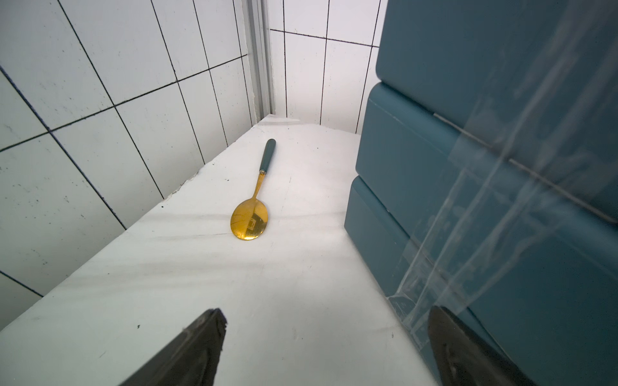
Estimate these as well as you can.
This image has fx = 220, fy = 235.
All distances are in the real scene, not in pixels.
Length of the straight line joining point column 261, row 123 and point column 476, row 62? Tell me briefly. -> My estimate is 40.7 centimetres.
From the camera, how far is point column 261, row 123? Tell me briefly. -> It's roughly 44.0 centimetres from the lens.
Between point column 476, row 62 and point column 288, row 321, how much farther out is the latter? Tell me briefly. -> Approximately 9.7 centimetres.
Point column 398, row 160 and point column 394, row 239: which is further from the camera? Tell me briefly. -> Looks like point column 394, row 239.
Can you see whether point column 565, row 42 or point column 281, row 78 is farther from the camera? Tell me briefly. -> Point column 281, row 78 is the farther one.
Could you tell me how far apart point column 394, row 239 and point column 565, row 42 really are? Tell me briefly. -> My estimate is 12.6 centimetres.
